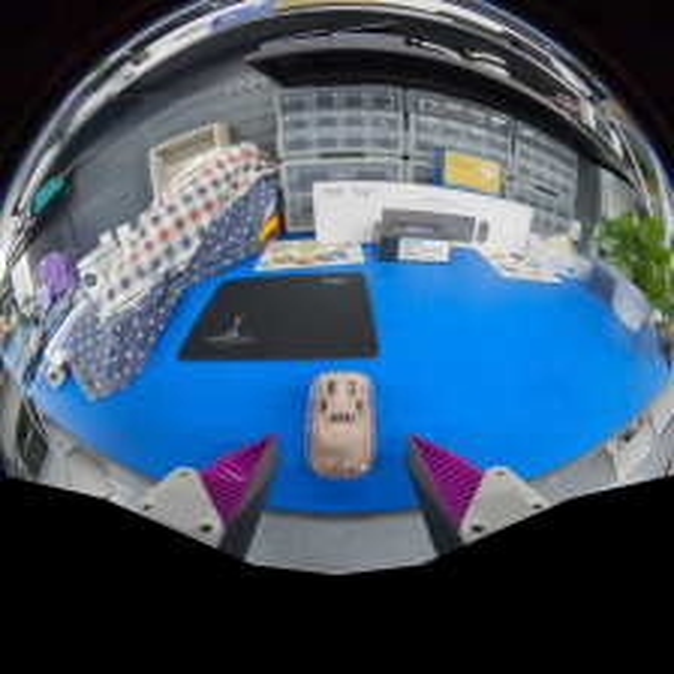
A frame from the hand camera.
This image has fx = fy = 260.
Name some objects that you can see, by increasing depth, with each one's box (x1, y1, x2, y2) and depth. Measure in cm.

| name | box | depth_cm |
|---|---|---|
| beige computer mouse | [307, 370, 376, 478] | 22.7 |
| black mouse pad | [178, 274, 379, 361] | 36.5 |
| checkered cloth | [99, 144, 274, 319] | 37.8 |
| yellow box | [436, 147, 502, 196] | 43.3 |
| small black box | [376, 223, 454, 262] | 46.3 |
| clear plastic drawer cabinet | [406, 159, 509, 199] | 49.9 |
| white keyboard box | [313, 181, 533, 256] | 51.6 |
| clear plastic drawer cabinet | [280, 156, 403, 232] | 52.1 |
| checkered cloth | [66, 168, 280, 400] | 52.6 |
| colorful paper sheet | [256, 241, 364, 271] | 53.5 |
| beige storage basket | [150, 123, 232, 196] | 55.8 |

